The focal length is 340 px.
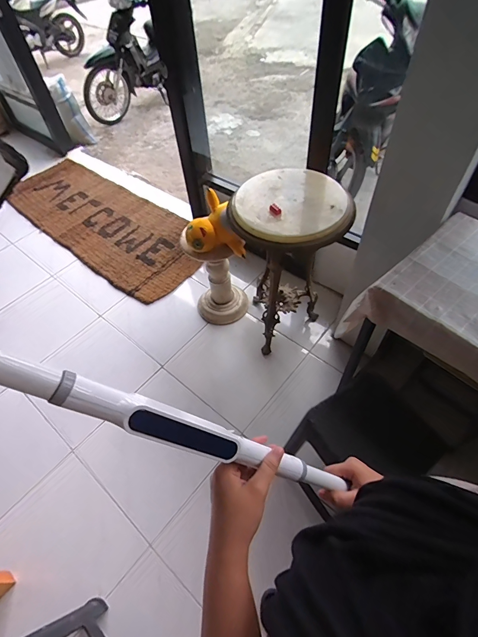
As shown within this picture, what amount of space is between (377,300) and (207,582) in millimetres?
685

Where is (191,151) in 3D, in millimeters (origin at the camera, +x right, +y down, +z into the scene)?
(-254, -890, 1785)

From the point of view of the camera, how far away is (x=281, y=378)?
1.545m

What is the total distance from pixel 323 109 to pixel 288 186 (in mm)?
261

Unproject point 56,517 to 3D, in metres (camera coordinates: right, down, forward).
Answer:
(-0.658, 0.717, 1.214)

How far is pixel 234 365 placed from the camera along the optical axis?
1.554 metres

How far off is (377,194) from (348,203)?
9.8 cm

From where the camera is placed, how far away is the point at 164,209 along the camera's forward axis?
2.267 m

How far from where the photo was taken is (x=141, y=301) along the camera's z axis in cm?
181.0

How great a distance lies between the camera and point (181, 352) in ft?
5.134

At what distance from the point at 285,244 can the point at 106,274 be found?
4.152 feet

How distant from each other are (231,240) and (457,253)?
74.4cm

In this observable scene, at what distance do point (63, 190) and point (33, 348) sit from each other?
1.296 metres

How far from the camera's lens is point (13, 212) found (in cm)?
231.8

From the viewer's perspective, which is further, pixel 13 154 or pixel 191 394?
pixel 191 394

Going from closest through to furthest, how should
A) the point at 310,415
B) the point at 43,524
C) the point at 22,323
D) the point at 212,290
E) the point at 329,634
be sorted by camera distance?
the point at 329,634
the point at 310,415
the point at 43,524
the point at 212,290
the point at 22,323

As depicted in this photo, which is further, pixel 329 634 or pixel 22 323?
pixel 22 323

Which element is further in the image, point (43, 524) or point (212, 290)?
point (212, 290)

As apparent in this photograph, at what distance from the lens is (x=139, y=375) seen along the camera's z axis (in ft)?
5.357

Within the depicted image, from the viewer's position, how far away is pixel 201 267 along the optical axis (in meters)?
1.821

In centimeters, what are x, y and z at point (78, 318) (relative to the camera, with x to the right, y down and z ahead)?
(-88.3, 0.1, 184.4)

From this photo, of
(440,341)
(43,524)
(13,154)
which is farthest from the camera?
(43,524)

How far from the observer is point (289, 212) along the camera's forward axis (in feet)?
3.540
